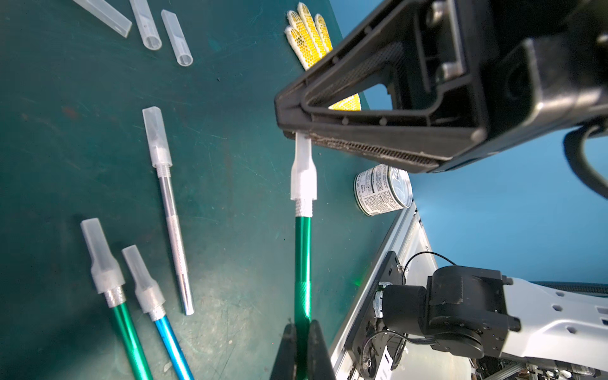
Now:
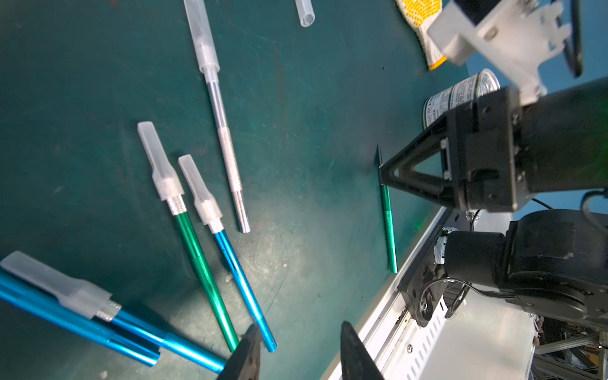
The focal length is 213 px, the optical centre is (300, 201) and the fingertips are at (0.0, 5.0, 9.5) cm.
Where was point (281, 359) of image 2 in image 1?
out of view
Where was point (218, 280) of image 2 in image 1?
[156, 371]
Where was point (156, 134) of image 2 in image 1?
[101, 229]
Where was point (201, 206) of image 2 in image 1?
[142, 294]
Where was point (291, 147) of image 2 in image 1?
[239, 224]
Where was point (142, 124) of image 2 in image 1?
[86, 221]
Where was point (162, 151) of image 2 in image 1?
[105, 245]
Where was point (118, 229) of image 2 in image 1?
[39, 331]
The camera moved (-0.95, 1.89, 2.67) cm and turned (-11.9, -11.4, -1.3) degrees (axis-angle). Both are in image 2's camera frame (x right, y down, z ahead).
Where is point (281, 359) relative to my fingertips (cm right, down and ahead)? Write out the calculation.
Match in image 1: out of view, so can't triangulate
Estimated depth ≈ 16.6 cm
Right of the camera ≈ -1.5 cm
Down from the camera ≈ 11.5 cm
Offset = (right, down, depth) − fingertips = (-1.5, 11.5, 16.6) − (0.0, 5.0, 9.5) = (-1.5, 6.5, 7.1) cm
Between the fingers? no
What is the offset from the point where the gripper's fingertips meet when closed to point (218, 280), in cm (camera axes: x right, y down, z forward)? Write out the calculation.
Match in image 1: (156, 371)
Lens distortion: small, but non-square pixels can throw off triangulation
Estimated depth ≈ 14.1 cm
Right of the camera ≈ -5.4 cm
Down from the camera ≈ 4.8 cm
Offset = (right, down, depth) − fingertips = (-5.4, 4.8, 14.1) − (0.0, 5.0, 9.5) = (-5.4, -0.2, 4.6) cm
Between the fingers? no
